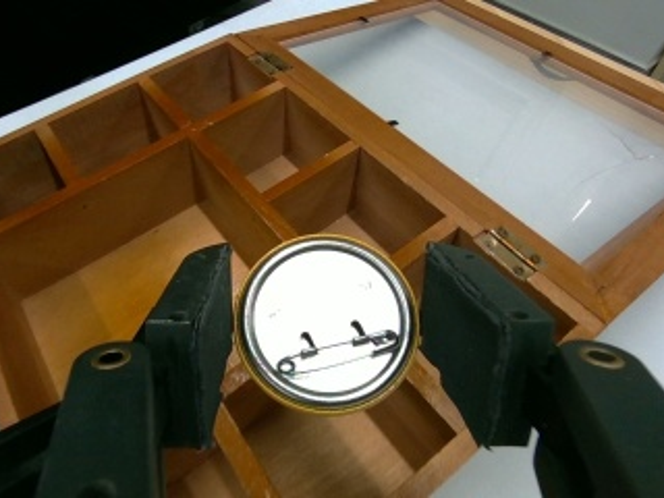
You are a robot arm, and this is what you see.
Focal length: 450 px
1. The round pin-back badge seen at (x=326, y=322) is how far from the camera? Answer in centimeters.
9.1
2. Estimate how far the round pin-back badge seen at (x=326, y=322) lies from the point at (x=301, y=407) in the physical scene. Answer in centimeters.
1.7
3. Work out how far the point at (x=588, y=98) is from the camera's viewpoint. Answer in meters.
0.308
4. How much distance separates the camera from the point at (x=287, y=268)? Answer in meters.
0.094
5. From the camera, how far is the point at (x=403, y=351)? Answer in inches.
3.5
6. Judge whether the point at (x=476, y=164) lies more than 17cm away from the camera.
Yes
